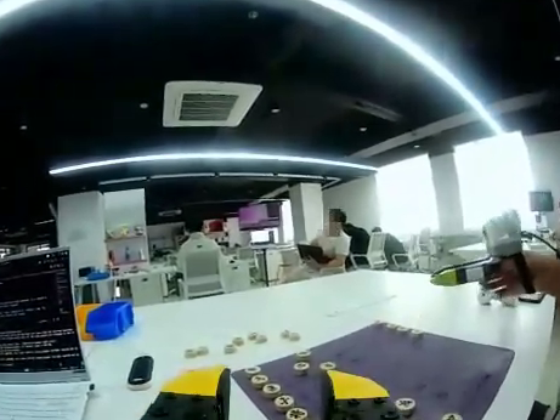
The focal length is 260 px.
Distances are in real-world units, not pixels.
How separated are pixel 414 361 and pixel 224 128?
3647 mm

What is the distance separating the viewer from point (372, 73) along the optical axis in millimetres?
2591

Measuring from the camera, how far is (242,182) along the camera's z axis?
6.215 metres

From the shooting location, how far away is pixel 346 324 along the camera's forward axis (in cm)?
58.7

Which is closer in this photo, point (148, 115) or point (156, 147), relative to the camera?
point (148, 115)

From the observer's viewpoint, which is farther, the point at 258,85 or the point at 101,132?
the point at 101,132

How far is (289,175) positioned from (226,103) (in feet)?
12.822

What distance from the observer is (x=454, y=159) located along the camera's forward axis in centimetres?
424.7

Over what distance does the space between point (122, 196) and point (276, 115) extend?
274.0 centimetres

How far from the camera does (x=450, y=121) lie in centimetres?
357.0

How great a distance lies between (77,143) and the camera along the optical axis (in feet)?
8.584

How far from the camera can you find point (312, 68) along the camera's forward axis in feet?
8.140

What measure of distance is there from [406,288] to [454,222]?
4.512 meters

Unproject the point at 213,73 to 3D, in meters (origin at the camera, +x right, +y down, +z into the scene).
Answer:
(-0.613, -1.355, 2.185)

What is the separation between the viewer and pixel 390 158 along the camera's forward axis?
5404mm

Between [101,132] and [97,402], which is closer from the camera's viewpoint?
[97,402]

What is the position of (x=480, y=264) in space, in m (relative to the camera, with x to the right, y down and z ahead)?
(0.332, 0.069, 0.321)

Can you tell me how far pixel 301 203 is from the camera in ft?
21.504

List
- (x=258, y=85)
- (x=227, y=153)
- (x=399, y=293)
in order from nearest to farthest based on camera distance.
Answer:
(x=399, y=293) < (x=258, y=85) < (x=227, y=153)

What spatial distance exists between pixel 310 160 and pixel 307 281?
414.7cm

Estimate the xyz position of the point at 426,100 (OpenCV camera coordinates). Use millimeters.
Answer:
(2149, -1727, 3116)

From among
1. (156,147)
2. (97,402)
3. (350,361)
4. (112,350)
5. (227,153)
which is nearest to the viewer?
(97,402)

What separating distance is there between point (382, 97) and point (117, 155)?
396.6cm
